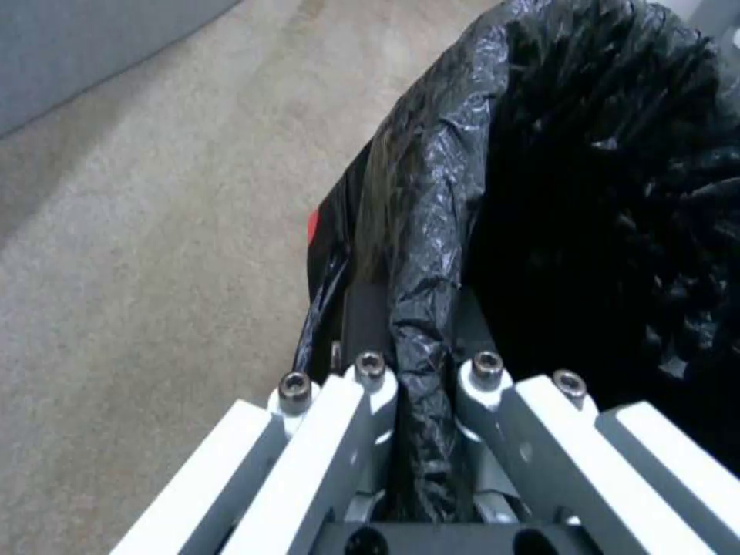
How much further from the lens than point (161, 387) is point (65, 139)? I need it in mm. 87 mm
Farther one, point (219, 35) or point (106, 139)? point (219, 35)
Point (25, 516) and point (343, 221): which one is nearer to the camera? point (343, 221)
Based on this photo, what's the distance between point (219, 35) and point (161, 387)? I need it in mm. 492 mm
